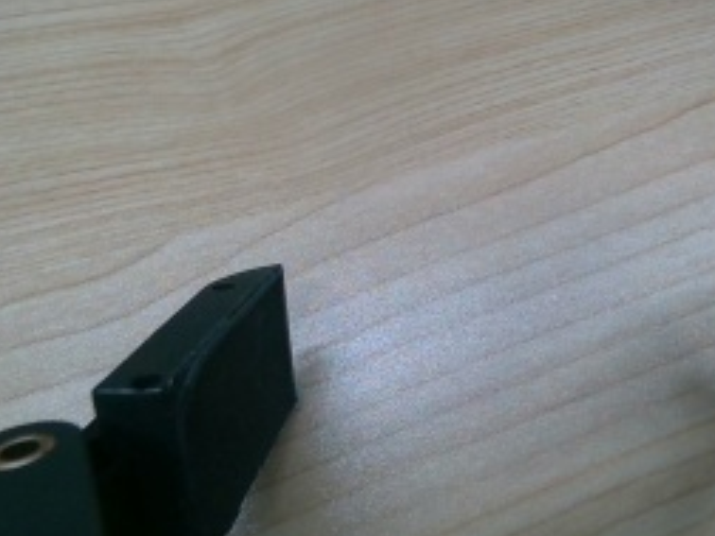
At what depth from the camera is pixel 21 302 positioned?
0.122 m

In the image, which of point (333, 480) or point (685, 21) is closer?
point (333, 480)

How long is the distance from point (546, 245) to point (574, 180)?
17 mm

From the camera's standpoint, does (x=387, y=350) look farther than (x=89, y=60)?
No

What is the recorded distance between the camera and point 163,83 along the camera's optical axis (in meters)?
0.146

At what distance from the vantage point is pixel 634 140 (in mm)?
124

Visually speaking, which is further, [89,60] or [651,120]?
[89,60]

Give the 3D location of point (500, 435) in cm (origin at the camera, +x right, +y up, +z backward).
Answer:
(2.4, -2.8, -9.9)

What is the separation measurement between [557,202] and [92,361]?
3.55 inches

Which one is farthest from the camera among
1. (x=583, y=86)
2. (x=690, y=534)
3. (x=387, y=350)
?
(x=583, y=86)

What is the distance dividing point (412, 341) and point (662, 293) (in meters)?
0.047

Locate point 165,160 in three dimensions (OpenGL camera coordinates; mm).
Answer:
(-39, 22, -135)

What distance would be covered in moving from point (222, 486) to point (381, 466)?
3.3cm

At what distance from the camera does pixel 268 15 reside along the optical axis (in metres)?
0.154

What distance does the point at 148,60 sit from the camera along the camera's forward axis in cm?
15.0

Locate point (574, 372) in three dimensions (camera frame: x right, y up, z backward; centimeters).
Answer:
(3.8, -1.8, -10.2)

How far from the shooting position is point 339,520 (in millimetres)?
96

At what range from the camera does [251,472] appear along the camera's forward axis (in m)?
0.080

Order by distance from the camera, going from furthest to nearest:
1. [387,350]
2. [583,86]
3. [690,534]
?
[583,86], [387,350], [690,534]

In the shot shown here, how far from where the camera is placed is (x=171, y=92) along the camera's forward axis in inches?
5.69

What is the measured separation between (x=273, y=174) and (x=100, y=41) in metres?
0.060

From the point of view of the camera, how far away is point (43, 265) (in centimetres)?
12.5

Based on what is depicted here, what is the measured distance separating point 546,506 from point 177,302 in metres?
0.074
